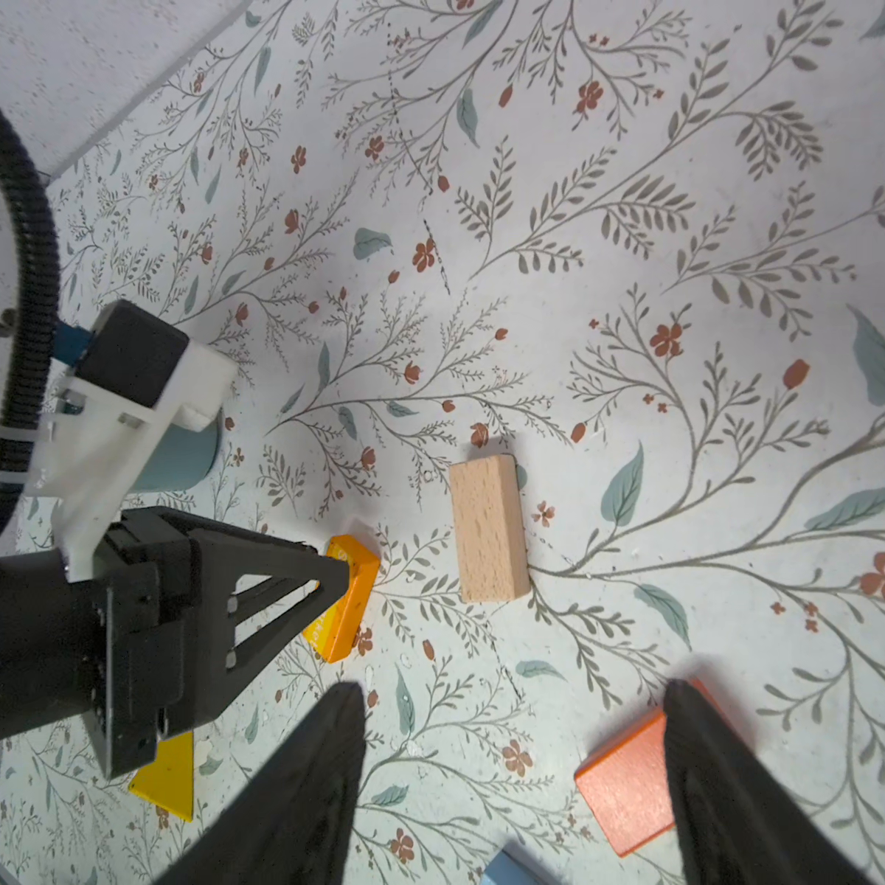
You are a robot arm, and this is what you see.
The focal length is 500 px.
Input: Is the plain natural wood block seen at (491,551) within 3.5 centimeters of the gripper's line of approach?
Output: no
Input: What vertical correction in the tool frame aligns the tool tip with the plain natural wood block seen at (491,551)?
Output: down by 5.5 centimeters
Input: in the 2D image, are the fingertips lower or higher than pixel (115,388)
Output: lower
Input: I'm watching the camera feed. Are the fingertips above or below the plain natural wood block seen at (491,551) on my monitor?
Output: below
